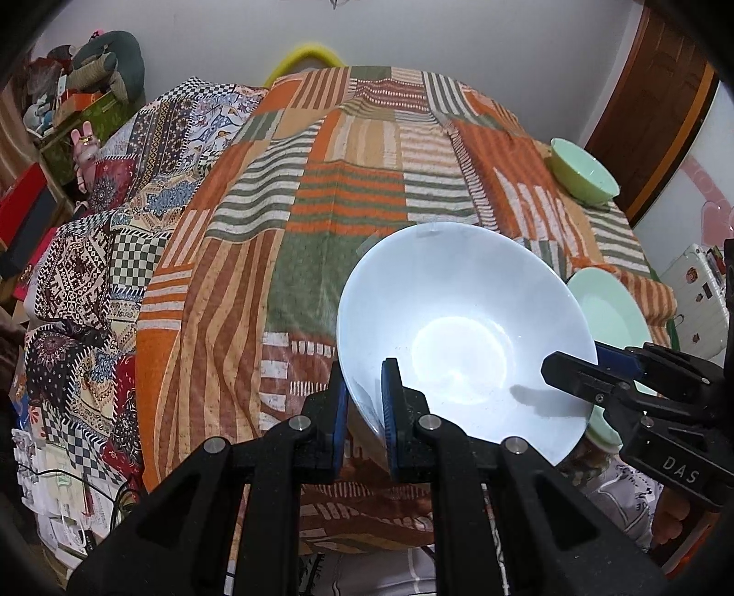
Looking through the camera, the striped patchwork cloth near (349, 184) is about 294 mm away.
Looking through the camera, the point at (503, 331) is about 170 mm away.
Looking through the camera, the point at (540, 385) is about 141 mm away.
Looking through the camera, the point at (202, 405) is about 163 mm away.
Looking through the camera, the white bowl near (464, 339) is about 169 mm away.
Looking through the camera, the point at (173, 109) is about 518 mm away.
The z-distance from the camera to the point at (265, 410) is 163 mm.
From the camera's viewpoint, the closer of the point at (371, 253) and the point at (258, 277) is the point at (371, 253).
